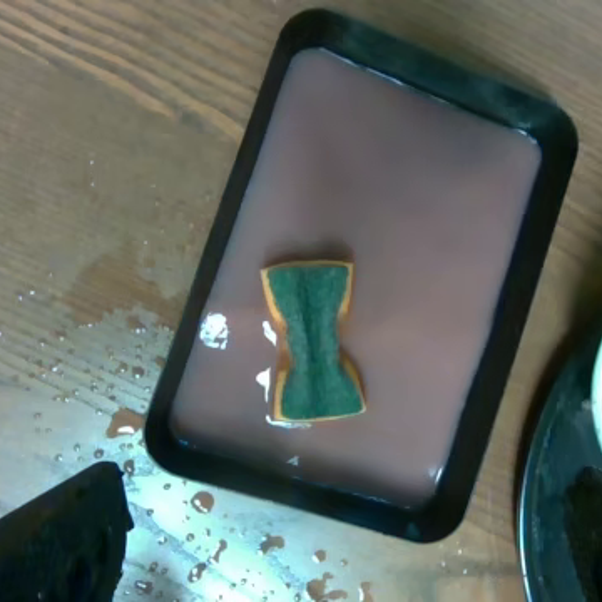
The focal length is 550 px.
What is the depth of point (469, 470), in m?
0.338
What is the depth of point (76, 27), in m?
0.320
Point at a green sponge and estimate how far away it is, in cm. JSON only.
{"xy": [306, 285], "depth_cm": 31.1}
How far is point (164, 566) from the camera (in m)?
0.325
